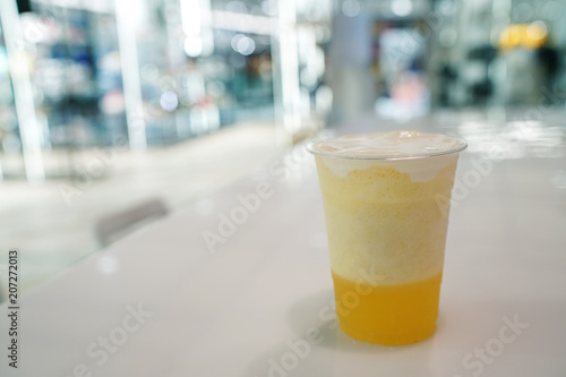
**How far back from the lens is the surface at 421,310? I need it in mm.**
431 millimeters.

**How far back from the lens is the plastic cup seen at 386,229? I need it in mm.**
420 millimeters.

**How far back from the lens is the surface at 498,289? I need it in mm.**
506 millimeters.

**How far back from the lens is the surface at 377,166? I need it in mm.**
409 millimeters.

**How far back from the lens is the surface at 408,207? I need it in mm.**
417 millimeters.

